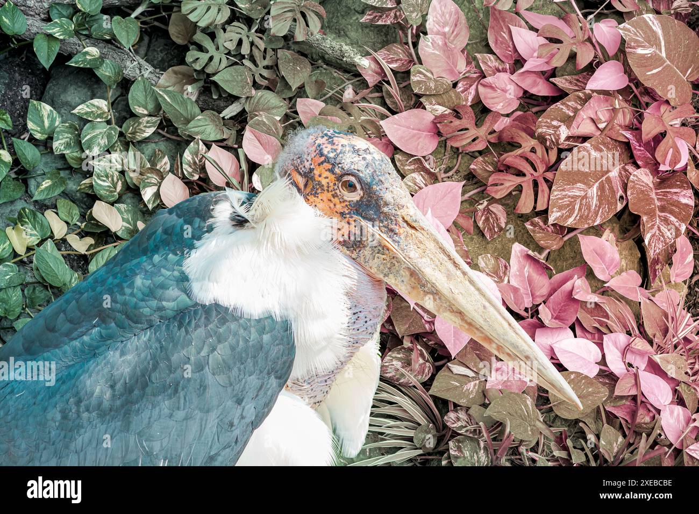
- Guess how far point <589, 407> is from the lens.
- About 0.954 m.
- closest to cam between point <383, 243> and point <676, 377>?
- Point <383, 243> is in front.
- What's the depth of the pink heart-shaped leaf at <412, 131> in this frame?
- Somewhere near 0.964 m.
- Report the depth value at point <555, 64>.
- Looks like 0.939 m.
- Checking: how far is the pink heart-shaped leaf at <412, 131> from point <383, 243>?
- Straight line: 0.348 m.
